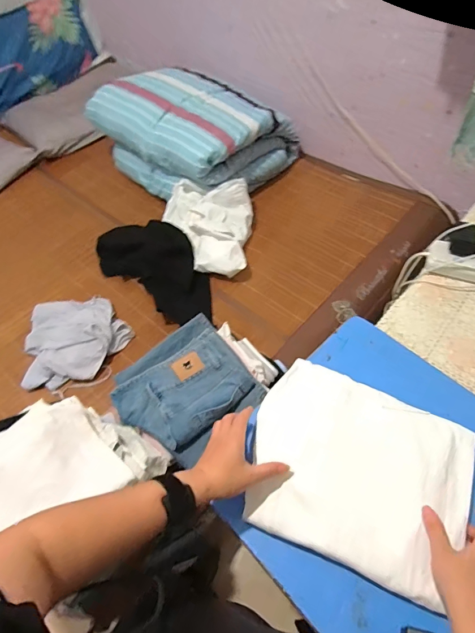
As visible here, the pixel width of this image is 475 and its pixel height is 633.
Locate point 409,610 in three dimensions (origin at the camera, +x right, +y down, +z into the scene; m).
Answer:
(0.201, 0.342, 0.442)

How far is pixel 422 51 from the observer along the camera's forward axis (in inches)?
42.16

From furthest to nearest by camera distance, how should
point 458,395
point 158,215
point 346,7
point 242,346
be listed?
1. point 158,215
2. point 346,7
3. point 242,346
4. point 458,395

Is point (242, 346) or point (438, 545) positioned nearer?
point (438, 545)

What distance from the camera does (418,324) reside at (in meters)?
0.69

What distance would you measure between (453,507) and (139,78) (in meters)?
1.64

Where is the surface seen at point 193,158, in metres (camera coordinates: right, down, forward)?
(-0.142, -0.507, 1.217)

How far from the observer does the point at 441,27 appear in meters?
1.01

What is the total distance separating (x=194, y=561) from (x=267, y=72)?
156.0 centimetres

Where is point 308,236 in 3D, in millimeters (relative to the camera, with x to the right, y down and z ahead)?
(241, -272, 1290)

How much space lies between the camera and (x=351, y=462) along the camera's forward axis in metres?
0.51

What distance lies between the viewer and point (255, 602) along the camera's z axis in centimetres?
107.4

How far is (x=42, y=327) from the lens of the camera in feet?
3.71

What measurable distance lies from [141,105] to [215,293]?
710 mm

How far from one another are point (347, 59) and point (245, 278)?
0.77m

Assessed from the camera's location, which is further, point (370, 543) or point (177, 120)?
point (177, 120)

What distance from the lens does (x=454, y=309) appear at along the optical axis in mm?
705

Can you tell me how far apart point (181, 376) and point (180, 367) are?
2.2cm

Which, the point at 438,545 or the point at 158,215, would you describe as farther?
the point at 158,215

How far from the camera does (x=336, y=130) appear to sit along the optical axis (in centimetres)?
141.1

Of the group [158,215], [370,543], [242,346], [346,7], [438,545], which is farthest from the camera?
[158,215]

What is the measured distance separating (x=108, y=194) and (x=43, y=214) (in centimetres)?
26.0

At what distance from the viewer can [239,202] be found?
50.16 inches
